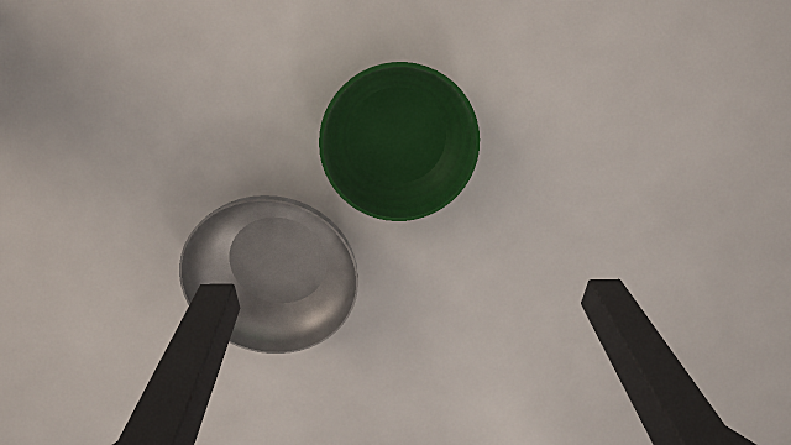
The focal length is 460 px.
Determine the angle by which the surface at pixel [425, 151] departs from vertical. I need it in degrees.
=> 90
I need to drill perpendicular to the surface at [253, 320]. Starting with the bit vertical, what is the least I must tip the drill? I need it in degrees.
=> 41
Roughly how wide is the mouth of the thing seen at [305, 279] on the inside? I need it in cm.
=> 10.2
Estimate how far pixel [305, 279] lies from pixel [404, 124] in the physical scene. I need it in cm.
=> 12.1
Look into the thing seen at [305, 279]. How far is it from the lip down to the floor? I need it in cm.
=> 2.6
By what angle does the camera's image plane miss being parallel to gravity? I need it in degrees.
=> 67
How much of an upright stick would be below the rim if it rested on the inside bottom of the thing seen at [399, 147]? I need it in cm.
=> 2.5
